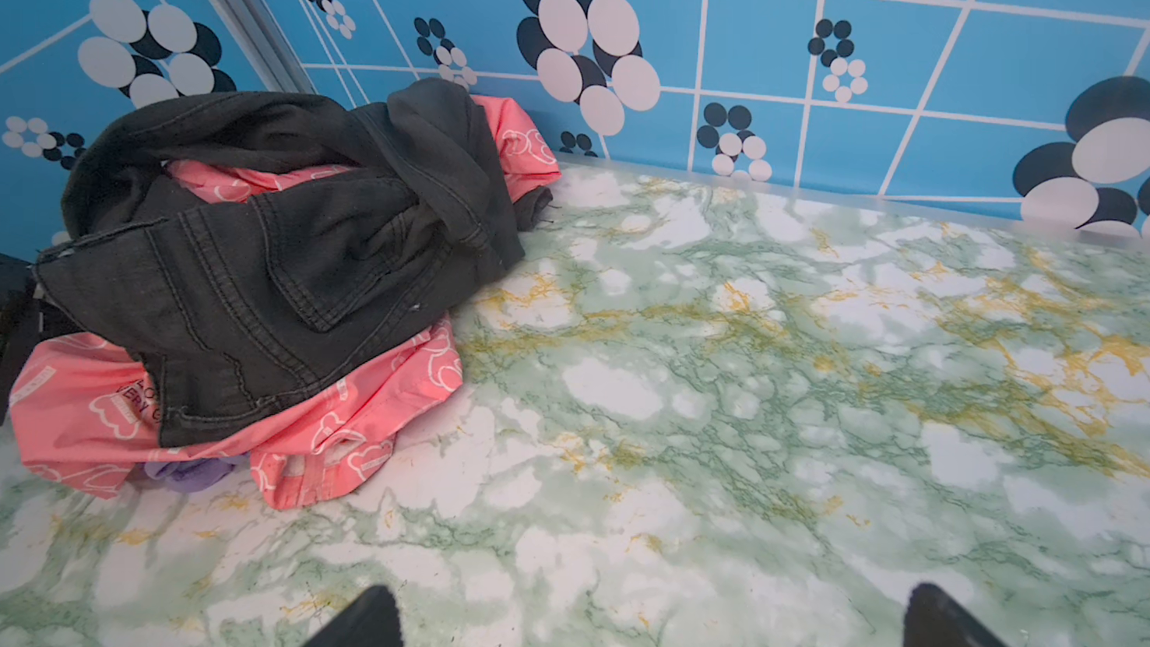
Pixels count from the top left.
To get the lilac cloth near x=195, y=474 more centred, should the arm rotate the camera a bit left?
1) no
2) yes
Answer:
2) yes
Which side of the black garment near x=252, y=296 would you tap to send it toward the middle of the picture, left or right?
1) left
2) right
Answer:
1) left
